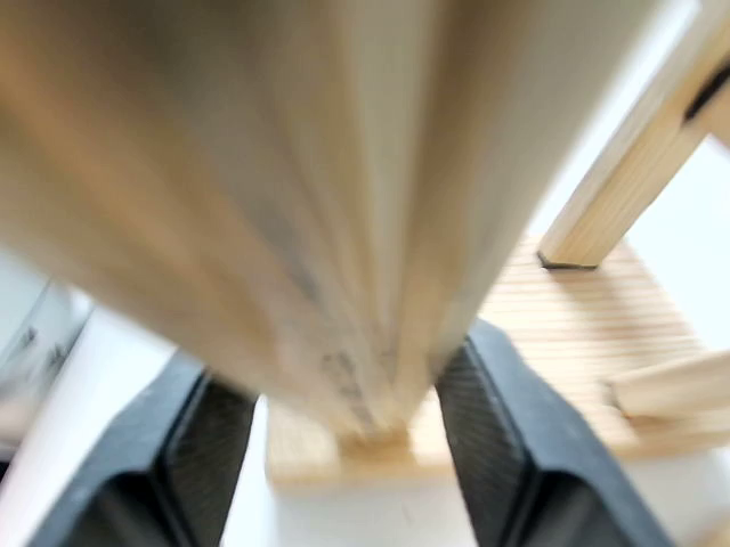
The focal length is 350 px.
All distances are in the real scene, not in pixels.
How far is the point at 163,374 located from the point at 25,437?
8.14 inches

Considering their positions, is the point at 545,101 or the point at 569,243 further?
the point at 569,243

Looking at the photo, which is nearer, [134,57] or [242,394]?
[134,57]

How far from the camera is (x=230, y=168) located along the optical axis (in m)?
0.039

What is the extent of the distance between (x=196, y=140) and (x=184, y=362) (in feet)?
0.149

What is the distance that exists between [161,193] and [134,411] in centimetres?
4.1

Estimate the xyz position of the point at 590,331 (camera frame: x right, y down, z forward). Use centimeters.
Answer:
(12.2, 2.0, 18.3)

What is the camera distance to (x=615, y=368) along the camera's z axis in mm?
171

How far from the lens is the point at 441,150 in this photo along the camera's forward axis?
0.138 feet

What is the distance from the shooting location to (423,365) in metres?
0.072

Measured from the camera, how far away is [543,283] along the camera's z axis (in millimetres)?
204

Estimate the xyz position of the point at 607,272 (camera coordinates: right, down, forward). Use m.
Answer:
(0.151, -0.012, 0.210)

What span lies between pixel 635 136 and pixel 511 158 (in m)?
0.150

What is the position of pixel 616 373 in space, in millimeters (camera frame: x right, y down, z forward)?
(125, 39, 167)

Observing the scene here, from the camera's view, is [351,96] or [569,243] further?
[569,243]

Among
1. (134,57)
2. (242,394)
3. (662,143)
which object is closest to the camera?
(134,57)

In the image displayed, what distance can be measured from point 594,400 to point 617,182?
10.3 cm

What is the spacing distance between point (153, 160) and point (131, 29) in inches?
0.49

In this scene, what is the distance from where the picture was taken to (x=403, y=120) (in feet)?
0.129

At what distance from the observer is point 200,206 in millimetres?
42

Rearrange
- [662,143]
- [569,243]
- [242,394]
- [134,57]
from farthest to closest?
[569,243]
[662,143]
[242,394]
[134,57]

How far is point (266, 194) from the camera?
42 millimetres

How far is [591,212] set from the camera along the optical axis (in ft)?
0.589
